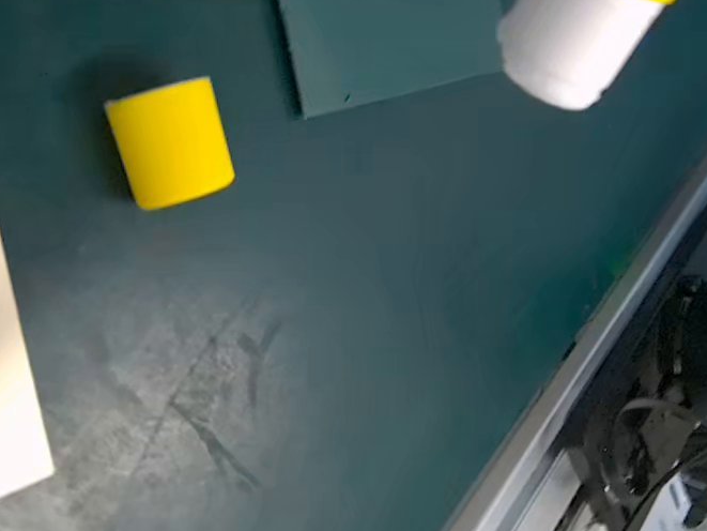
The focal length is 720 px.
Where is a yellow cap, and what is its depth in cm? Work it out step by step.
Location: (166, 123)
Endpoints: (122, 159), (222, 129)
Size in the image = √((222 - 122)² + (159 - 129)²) = 104 px
Real size ≈ 2.4 cm
Distance from the camera = focal length × real size / size in the image = 720 × 2.4 / 104 = 16.6 cm
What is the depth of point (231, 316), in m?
0.198
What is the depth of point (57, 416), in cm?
16.8
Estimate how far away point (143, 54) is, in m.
0.181
